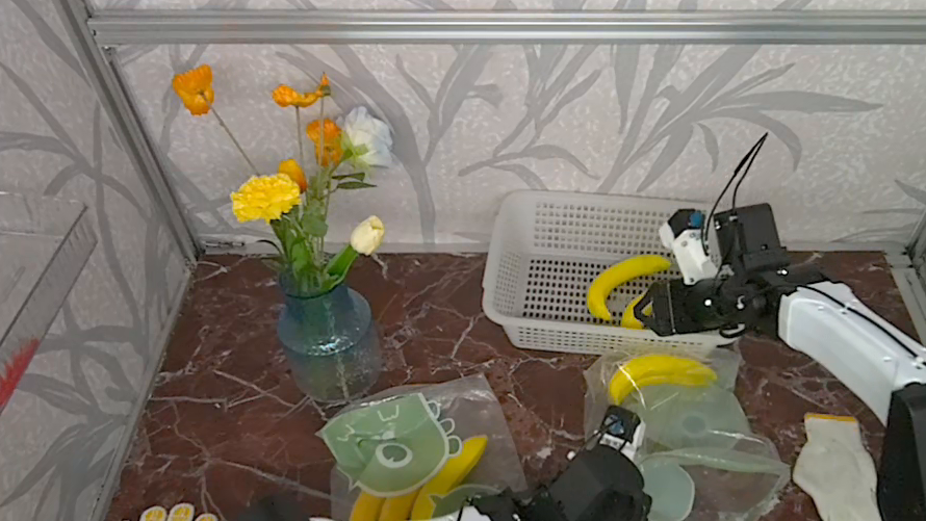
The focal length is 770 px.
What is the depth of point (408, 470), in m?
0.920
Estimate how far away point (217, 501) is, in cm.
95.6
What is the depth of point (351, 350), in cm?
97.8
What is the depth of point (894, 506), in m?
0.587
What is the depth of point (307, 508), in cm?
96.3
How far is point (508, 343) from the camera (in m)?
1.095
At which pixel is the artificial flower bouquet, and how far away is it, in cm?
(308, 264), 95.6 cm
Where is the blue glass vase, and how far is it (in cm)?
(329, 339), 97.1 cm
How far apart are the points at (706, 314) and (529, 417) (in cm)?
29.6
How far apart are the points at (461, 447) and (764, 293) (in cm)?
41.7
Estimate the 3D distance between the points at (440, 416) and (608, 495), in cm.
37.4
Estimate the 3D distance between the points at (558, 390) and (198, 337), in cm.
53.6
